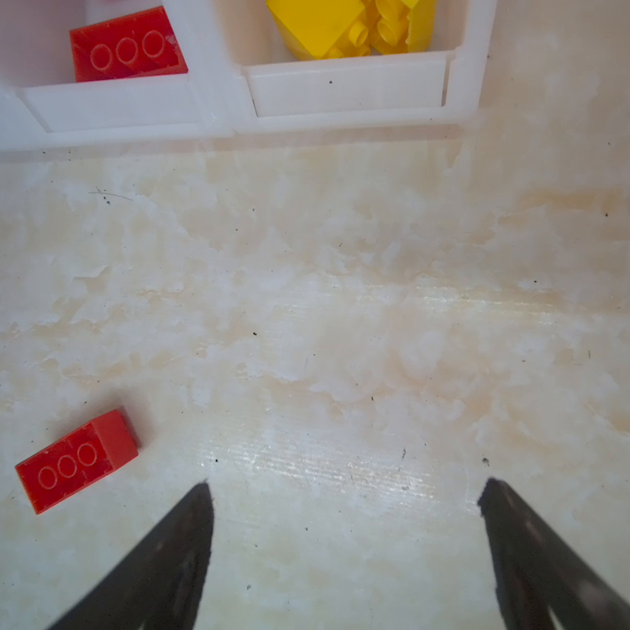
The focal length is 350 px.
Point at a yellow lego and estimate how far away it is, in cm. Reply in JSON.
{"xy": [323, 27], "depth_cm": 16.8}
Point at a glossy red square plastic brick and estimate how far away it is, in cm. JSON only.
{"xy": [95, 449], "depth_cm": 21.1}
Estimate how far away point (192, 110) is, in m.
0.18
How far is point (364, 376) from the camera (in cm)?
20.7
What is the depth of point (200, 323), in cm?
22.1
